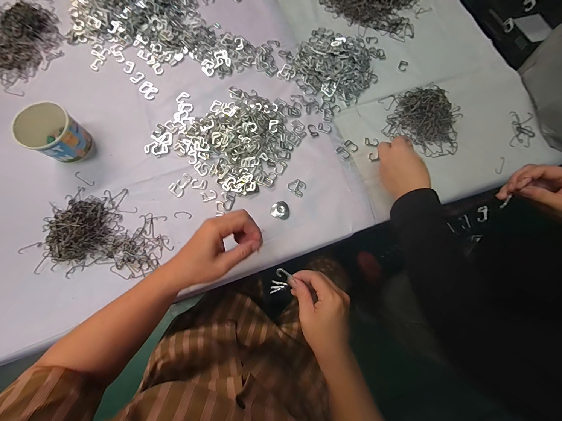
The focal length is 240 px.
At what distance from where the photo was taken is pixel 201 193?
1.558 ft

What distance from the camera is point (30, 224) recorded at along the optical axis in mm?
478

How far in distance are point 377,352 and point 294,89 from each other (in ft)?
2.381

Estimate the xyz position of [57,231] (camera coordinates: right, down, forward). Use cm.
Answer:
(-39.7, 3.7, 42.4)

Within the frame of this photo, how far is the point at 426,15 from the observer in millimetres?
606

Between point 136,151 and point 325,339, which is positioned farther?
point 136,151

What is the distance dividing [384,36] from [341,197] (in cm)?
43.6

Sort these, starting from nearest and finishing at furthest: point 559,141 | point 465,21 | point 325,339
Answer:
point 325,339 → point 559,141 → point 465,21

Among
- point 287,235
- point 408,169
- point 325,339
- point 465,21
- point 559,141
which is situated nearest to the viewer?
point 325,339

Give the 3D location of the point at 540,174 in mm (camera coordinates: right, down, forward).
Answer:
(368, -51, 339)

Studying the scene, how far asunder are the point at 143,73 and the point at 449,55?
2.357 feet

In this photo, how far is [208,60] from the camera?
554 millimetres

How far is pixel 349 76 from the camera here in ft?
1.723

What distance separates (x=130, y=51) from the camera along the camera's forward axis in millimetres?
556

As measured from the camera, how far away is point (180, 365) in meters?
0.401

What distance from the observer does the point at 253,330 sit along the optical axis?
1.666ft

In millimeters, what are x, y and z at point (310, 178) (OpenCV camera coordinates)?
(61, -66, 488)

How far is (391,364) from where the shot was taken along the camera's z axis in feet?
1.937

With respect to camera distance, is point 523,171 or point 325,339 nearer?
point 325,339

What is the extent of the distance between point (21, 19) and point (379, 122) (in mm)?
843

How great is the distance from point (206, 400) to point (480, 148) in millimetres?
664
